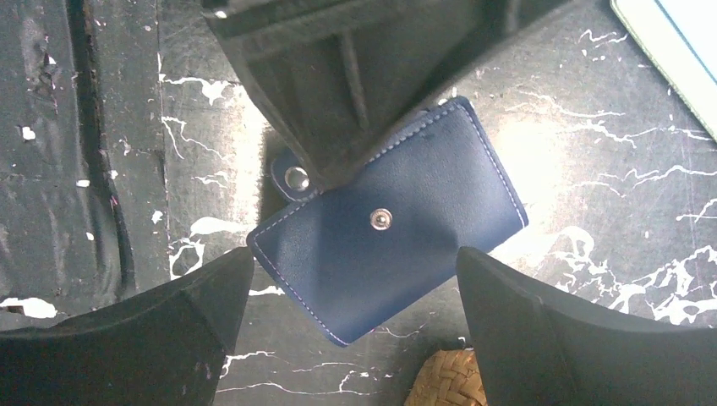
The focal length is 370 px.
**How far back from the lens is the spot at (x=546, y=108)? I need it in cm. Format: JSON**
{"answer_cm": 16.8}

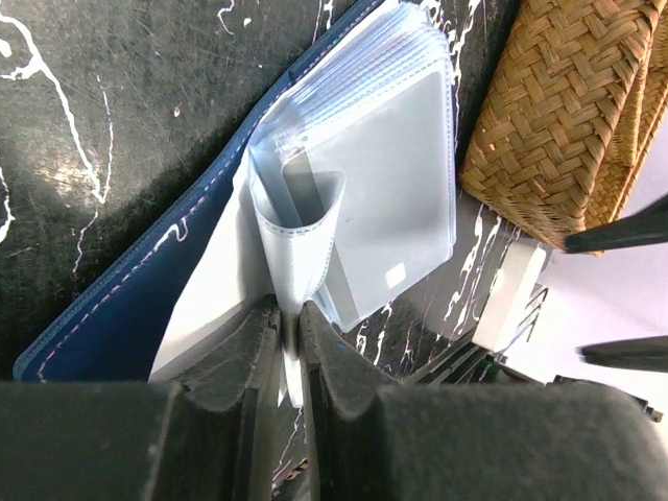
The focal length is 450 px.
**How far back from the lens is the spot at (x=321, y=102)? I need it in cm. Format: JSON**
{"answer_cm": 12.0}

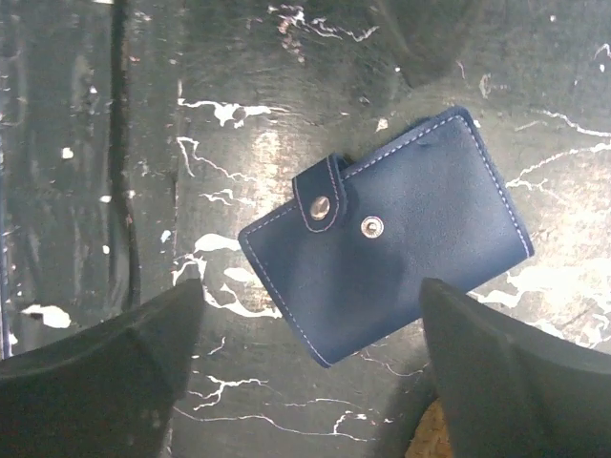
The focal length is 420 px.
**How far back from the lens is the spot at (x=538, y=130)? I need it in cm. Format: JSON**
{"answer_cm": 17.8}

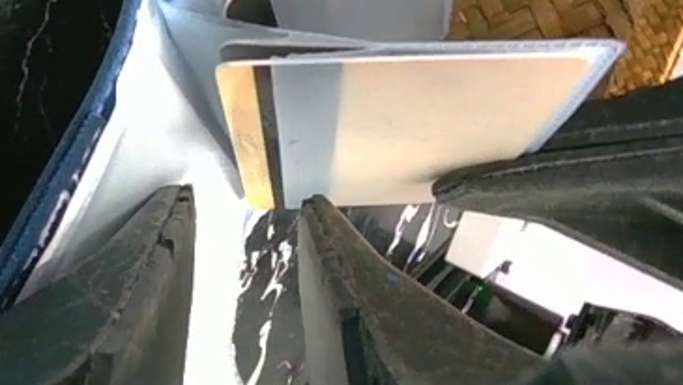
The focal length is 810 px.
**How far back from the lens is the spot at (x=158, y=103)? I need it in cm. Format: JSON**
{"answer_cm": 12.8}

